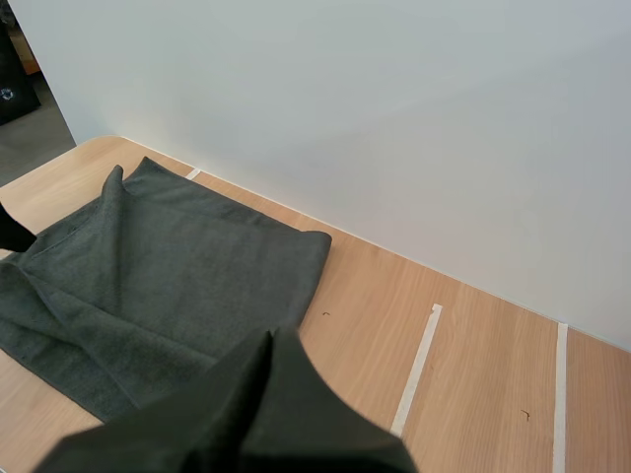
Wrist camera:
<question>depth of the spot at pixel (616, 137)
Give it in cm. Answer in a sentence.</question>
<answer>The spot at pixel (616, 137) has a depth from the camera of 35 centimetres.</answer>
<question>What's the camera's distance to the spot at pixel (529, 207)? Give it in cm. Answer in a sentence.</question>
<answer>The camera is separated from the spot at pixel (529, 207) by 43 centimetres.</answer>
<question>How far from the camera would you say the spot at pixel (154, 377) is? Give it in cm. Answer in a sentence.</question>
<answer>Looking through the camera, the spot at pixel (154, 377) is about 41 centimetres away.</answer>
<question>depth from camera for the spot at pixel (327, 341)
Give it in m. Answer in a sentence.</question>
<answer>In this image, the depth of the spot at pixel (327, 341) is roughly 0.47 metres.</answer>
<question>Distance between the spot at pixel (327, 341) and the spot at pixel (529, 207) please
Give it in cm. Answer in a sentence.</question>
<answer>The spot at pixel (529, 207) lies at a distance from the spot at pixel (327, 341) of about 28 centimetres.</answer>
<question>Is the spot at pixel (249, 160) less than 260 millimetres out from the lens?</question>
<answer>No.</answer>
